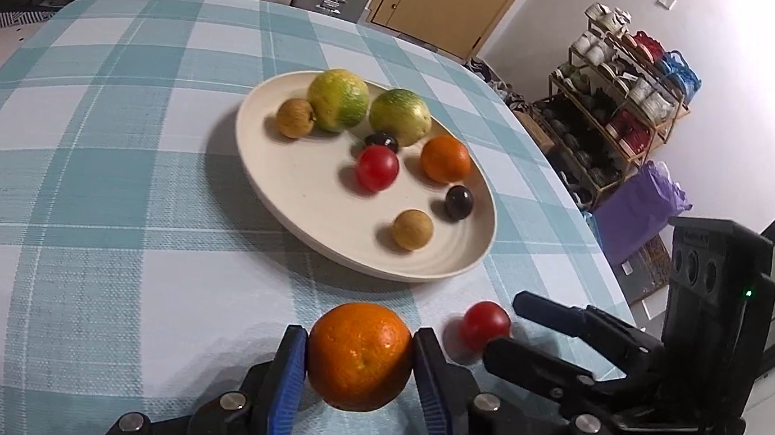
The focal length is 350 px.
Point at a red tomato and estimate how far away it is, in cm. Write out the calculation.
Pixel: (376, 164)
Opposite edges: (366, 189), (387, 148)
Size in pixels = √((387 - 366)² + (189 - 148)²) = 46 px
Real size ≈ 3.1 cm
Depth = focal length × real size / size in pixels = 350 × 3.1 / 46 = 23.6 cm
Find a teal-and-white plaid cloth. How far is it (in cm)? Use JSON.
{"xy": [105, 265], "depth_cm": 13.4}
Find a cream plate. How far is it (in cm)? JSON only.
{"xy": [305, 179], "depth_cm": 21.8}
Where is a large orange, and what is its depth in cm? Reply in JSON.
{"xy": [358, 351], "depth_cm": 11.0}
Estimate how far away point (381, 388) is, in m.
0.11
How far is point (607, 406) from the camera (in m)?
0.10
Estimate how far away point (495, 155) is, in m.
0.38
